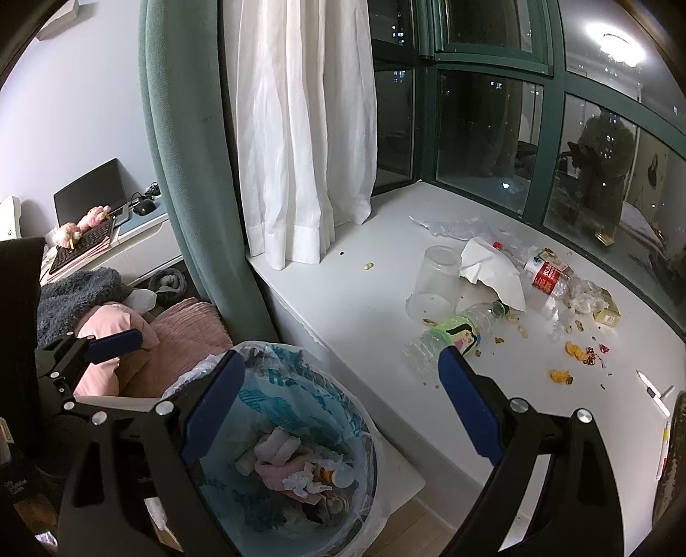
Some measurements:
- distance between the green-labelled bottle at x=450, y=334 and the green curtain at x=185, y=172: 52.2 cm
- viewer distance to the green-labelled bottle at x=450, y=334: 34.1 cm
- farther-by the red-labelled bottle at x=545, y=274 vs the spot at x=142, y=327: 12.1 cm
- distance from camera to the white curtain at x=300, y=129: 42.5 cm
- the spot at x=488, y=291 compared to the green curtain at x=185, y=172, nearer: The green curtain at x=185, y=172
